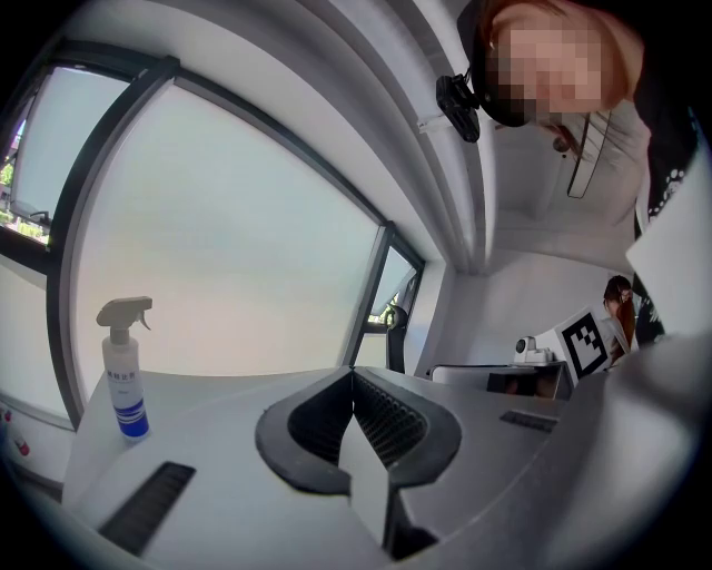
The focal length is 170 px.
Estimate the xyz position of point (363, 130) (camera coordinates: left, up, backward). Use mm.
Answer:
(-40, 685, -583)

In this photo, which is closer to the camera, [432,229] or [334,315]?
[334,315]

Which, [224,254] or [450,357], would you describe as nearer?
[224,254]

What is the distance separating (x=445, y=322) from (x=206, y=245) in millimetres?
2849

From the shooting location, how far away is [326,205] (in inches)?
37.99

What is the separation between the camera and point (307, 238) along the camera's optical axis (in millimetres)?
921

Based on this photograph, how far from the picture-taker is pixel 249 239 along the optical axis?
69.3 cm

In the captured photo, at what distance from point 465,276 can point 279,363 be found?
2.73 metres

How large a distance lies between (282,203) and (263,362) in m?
0.87

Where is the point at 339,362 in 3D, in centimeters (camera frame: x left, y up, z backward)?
(11.3, -60.5, -126.2)

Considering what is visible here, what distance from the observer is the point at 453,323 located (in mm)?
2331

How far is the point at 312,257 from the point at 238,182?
0.55 meters

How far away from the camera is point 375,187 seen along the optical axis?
93.3 cm

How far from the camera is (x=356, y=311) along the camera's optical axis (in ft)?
4.22

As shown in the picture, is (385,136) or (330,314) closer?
(385,136)

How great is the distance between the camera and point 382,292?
1766 mm

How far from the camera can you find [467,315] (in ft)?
7.31
